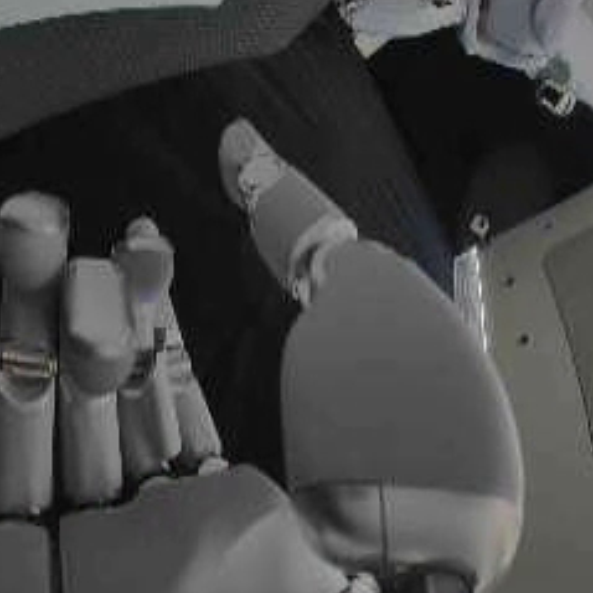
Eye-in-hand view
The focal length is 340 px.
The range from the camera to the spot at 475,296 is 2420 mm.
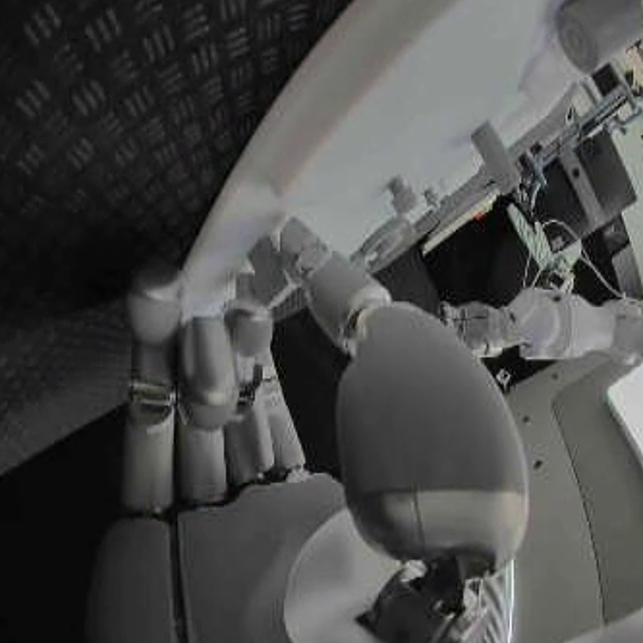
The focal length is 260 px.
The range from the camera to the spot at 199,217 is 90 mm.
